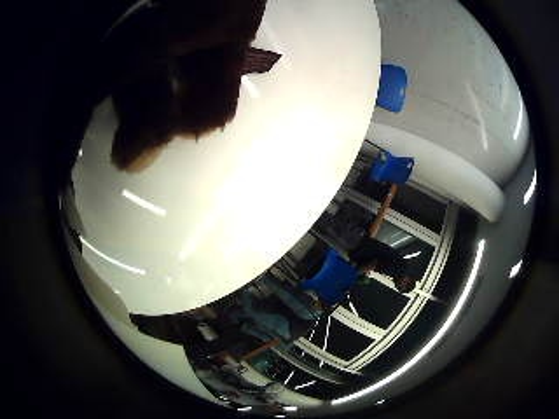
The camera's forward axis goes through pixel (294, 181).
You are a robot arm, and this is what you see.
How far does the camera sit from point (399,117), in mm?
1457 millimetres
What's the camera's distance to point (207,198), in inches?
4.9 inches
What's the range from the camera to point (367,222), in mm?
2478 millimetres
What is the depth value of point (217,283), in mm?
181 millimetres
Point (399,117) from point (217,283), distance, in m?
2.288 metres
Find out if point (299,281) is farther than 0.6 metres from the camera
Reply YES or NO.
YES
